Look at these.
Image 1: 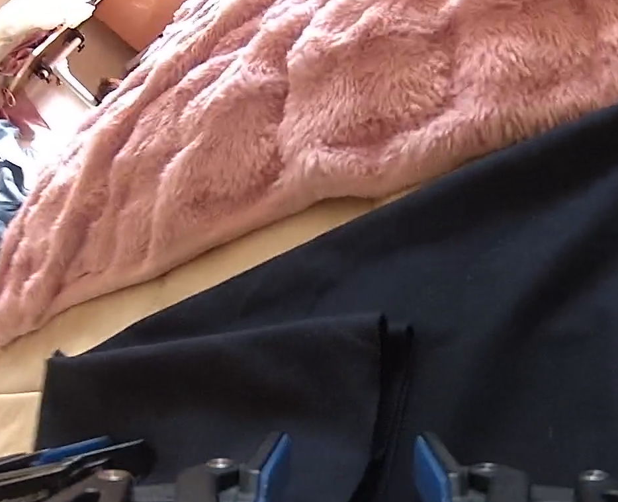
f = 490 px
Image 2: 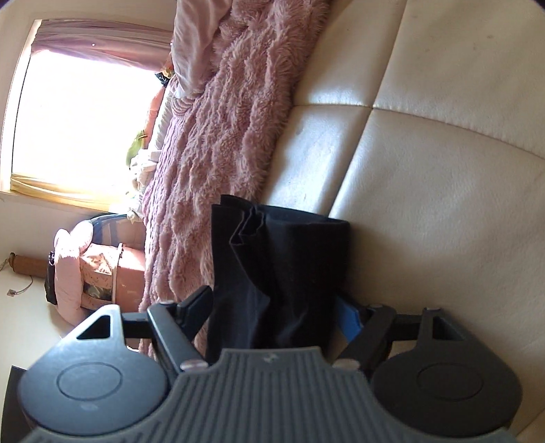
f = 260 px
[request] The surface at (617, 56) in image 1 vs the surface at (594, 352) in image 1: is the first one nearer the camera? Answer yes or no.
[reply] No.
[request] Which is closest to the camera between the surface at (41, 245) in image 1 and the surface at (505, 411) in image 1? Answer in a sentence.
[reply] I'd say the surface at (505, 411) in image 1.
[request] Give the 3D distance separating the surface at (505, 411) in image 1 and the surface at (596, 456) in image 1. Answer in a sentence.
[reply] It's about 0.038m.
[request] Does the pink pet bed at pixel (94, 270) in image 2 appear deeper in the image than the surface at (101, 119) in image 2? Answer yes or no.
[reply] No.
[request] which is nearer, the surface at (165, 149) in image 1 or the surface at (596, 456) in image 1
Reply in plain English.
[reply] The surface at (596, 456) in image 1, by the look of it.
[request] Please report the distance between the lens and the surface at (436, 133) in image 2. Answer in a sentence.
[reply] I'd estimate 0.106m.
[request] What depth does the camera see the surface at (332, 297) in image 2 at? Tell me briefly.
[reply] 0.128m or so.
